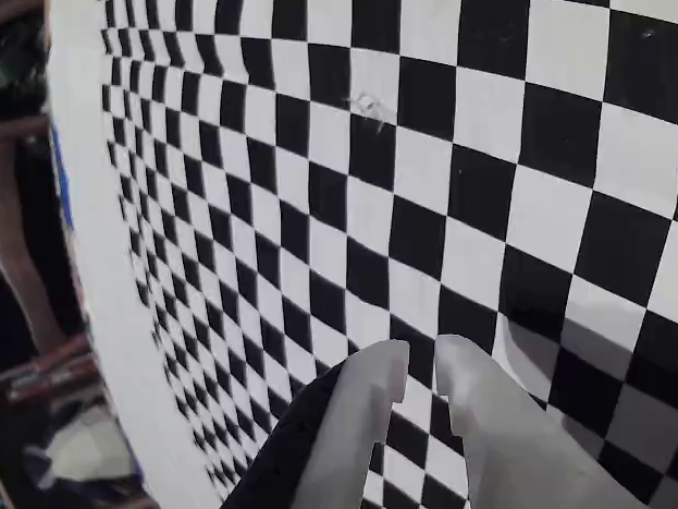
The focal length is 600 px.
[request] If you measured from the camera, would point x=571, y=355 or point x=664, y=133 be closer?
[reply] Point x=664, y=133 is closer to the camera.
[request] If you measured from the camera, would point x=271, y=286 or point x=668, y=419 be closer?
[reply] Point x=668, y=419 is closer to the camera.
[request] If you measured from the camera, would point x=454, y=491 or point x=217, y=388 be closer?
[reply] Point x=454, y=491 is closer to the camera.
